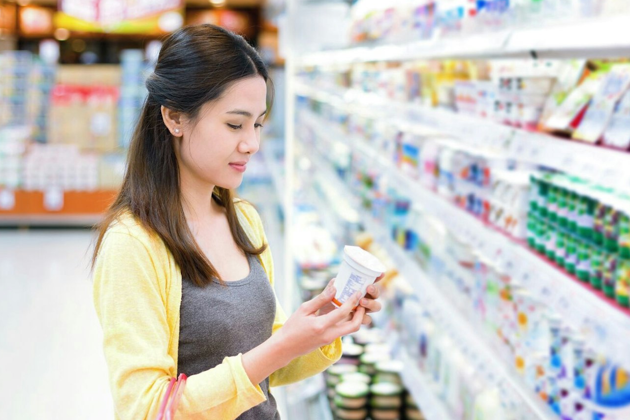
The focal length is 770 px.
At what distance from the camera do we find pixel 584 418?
1536 millimetres

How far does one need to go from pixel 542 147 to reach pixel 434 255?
4.17 feet

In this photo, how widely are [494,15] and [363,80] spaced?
2.17 m

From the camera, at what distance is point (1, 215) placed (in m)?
8.30

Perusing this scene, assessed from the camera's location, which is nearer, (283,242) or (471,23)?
(471,23)

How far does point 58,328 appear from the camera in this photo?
5.12 meters

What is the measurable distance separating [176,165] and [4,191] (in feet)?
24.5

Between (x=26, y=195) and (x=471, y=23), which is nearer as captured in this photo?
(x=471, y=23)

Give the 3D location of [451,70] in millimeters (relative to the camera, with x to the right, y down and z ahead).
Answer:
(469, -480, 2658)

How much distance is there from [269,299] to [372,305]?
11.8 inches

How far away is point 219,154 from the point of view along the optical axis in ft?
4.55

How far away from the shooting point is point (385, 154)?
3660 millimetres

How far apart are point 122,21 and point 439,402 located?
8.84 metres

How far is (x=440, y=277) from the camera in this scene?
2.68 meters

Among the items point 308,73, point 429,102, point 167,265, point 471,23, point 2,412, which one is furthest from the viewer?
point 308,73

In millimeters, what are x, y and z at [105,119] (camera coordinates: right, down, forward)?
(-2395, -1038, 8843)

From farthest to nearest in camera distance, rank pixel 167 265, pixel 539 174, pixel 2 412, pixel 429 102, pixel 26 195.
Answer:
1. pixel 26 195
2. pixel 2 412
3. pixel 429 102
4. pixel 539 174
5. pixel 167 265

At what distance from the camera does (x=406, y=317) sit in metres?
3.22

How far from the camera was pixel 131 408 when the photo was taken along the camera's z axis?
1224 mm

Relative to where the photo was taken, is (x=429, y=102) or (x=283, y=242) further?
(x=283, y=242)

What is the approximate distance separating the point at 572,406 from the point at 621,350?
1.34 ft

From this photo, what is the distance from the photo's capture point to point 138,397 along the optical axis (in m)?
1.22

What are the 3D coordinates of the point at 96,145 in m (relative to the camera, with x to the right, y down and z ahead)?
(-2.53, -0.75, 8.97)
